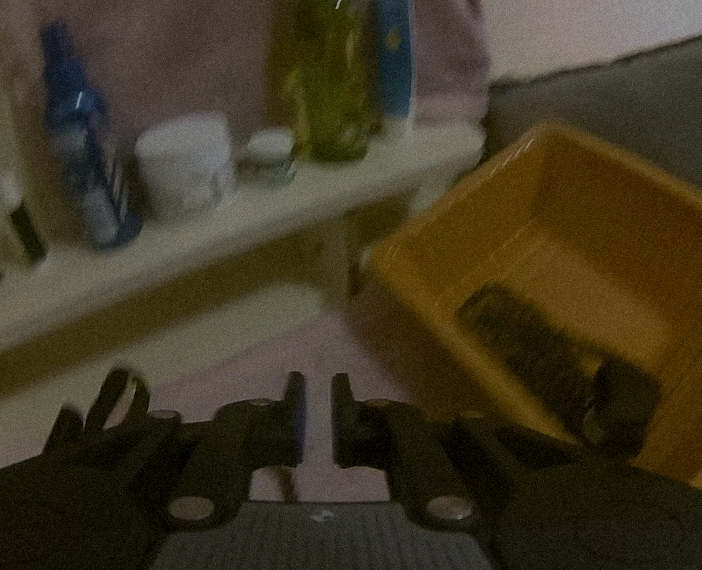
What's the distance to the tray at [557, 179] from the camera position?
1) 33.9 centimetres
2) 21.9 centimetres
1)
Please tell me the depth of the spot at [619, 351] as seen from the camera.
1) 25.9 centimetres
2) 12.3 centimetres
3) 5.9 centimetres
1)
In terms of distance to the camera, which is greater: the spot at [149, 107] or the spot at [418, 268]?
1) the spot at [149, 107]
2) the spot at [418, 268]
2)
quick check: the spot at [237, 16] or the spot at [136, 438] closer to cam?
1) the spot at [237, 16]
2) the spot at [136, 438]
2)
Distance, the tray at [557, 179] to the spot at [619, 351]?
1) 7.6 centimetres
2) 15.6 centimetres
2)
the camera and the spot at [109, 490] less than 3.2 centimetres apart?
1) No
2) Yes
1)
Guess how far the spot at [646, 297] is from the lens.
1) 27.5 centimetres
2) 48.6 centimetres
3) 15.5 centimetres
1)
